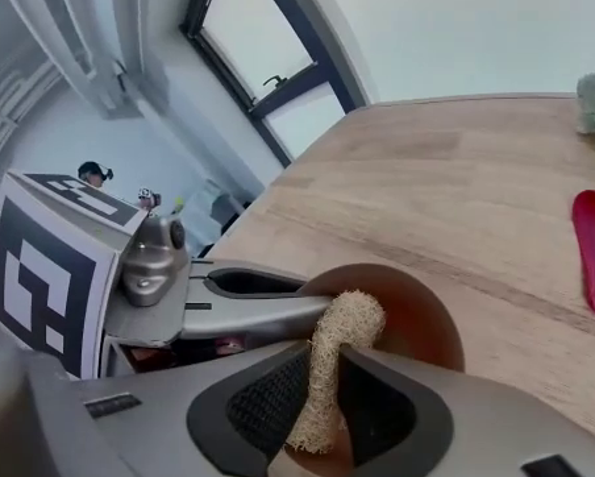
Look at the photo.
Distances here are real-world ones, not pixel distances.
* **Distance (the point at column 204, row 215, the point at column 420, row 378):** 179.7 centimeters
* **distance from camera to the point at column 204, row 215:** 163.2 centimeters
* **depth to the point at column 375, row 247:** 17.9 centimeters
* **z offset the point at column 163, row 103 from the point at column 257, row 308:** 136.8 centimeters
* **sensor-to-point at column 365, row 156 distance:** 30.0 centimeters
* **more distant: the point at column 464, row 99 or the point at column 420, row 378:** the point at column 464, row 99
